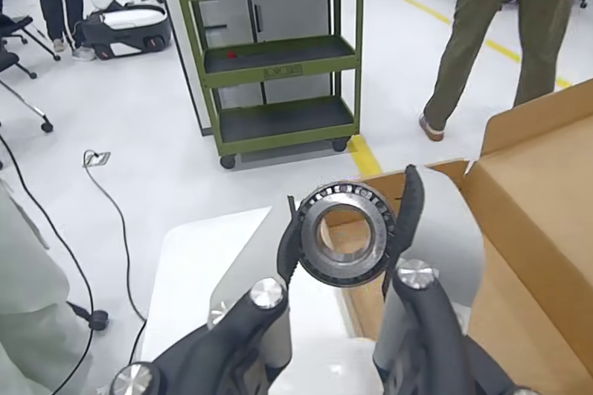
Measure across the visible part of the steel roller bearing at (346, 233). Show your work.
Actual size ≈ 3.5 cm
Edges: (346, 182), (346, 286)
Size in pixels = 286 − 182 = 104 px
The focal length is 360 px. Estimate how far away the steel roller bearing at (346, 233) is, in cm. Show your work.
Depth = focal length × actual size / size in pixels = 360 × 3.5 / 104 = 12.1 cm
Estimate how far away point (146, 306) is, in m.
1.108
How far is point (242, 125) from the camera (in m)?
1.661
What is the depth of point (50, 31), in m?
2.896
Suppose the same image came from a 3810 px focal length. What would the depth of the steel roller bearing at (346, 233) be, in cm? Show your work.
Depth = focal length × actual size / size in pixels = 3810 × 3.5 / 104 = 128.2 cm
